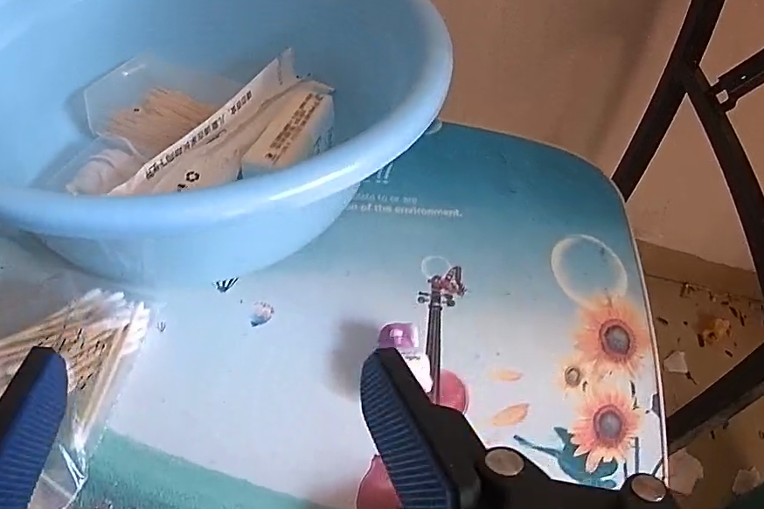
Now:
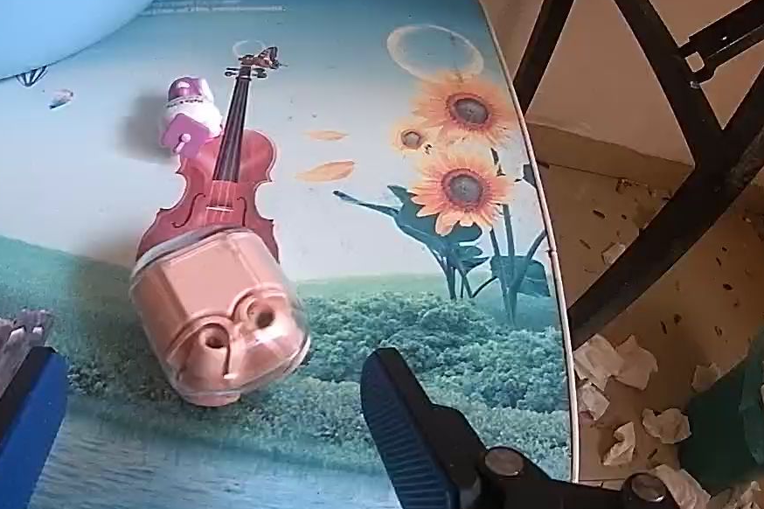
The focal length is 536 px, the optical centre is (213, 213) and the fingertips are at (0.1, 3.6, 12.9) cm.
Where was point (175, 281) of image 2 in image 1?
out of view
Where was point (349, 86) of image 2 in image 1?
[523, 316]
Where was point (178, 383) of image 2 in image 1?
out of view
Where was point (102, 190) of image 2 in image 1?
[318, 429]
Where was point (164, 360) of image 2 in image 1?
out of view
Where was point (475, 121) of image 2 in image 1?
[619, 351]
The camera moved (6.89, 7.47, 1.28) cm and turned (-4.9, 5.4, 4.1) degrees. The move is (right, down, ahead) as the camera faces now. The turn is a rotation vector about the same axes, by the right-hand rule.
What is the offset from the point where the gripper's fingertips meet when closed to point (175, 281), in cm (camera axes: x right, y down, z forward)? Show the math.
Same point in image 1: out of view, so can't triangulate
Estimated depth ≈ 13.8 cm
Right of the camera = (x - centre x) * depth / focal length = (175 - 213) * 13.8 / 536 = -1.0 cm
Down from the camera = (y - centre y) * depth / focal length = (281 - 213) * 13.8 / 536 = 1.8 cm
From the fingertips = (right, down, depth) - fingertips = (-1.0, 1.8, 13.8) - (0.1, 3.6, 12.9) = (-1.1, -1.8, 0.9) cm
If I closed now, would that point be between the fingertips? maybe
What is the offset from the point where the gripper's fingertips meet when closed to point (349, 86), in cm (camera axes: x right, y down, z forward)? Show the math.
Same point in image 1: (523, 316)
Lens distortion: too large to triangulate
Estimated depth ≈ 22.3 cm
Right of the camera ≈ 5.9 cm
Down from the camera ≈ -5.5 cm
From the fingertips = (right, down, depth) - fingertips = (5.9, -5.5, 22.3) - (0.1, 3.6, 12.9) = (5.8, -9.1, 9.4) cm
If I closed now, would that point be between the fingertips? no
